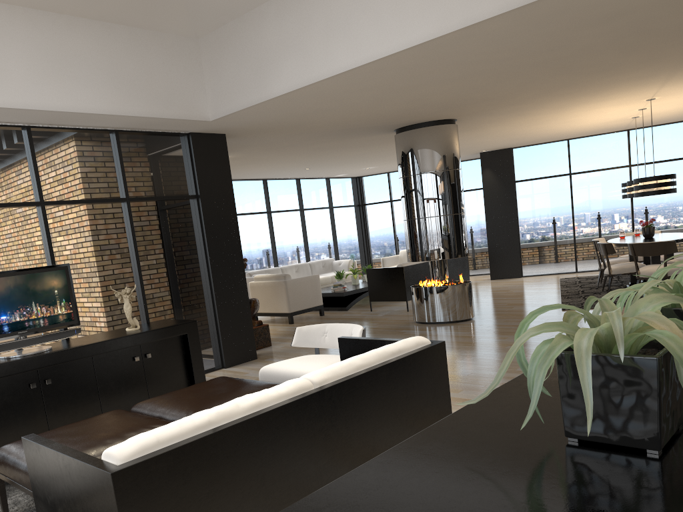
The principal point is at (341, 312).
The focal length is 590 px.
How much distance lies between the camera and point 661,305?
0.91 metres

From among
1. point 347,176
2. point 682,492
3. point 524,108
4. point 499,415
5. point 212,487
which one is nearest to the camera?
point 682,492

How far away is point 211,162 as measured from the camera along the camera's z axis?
681cm

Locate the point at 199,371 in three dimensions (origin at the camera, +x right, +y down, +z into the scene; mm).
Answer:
(-1428, 588, 5903)

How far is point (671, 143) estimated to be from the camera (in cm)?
1132

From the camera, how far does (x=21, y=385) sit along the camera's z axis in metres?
4.77

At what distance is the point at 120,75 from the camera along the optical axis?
5424 mm

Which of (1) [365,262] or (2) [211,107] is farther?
(1) [365,262]

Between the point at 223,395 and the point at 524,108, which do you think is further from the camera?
the point at 524,108

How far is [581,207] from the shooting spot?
12.1m

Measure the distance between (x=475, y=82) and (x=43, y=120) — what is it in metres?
4.08

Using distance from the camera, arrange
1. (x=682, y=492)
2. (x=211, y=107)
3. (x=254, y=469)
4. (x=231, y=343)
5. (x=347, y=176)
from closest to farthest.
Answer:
1. (x=682, y=492)
2. (x=254, y=469)
3. (x=211, y=107)
4. (x=231, y=343)
5. (x=347, y=176)

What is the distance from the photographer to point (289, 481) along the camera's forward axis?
2.52 meters

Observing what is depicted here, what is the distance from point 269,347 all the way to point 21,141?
387cm

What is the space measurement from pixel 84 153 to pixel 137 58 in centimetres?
107

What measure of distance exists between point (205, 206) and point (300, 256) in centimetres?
671

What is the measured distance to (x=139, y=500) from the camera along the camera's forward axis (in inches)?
79.2

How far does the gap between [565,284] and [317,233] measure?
5780 millimetres

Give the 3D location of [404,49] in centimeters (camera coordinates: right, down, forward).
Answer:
(48, -199, 444)

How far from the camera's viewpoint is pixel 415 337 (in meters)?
3.36

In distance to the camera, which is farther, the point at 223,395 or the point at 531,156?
the point at 531,156

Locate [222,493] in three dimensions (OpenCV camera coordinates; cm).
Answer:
(-46, 69, 226)

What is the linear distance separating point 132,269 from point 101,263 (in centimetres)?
33
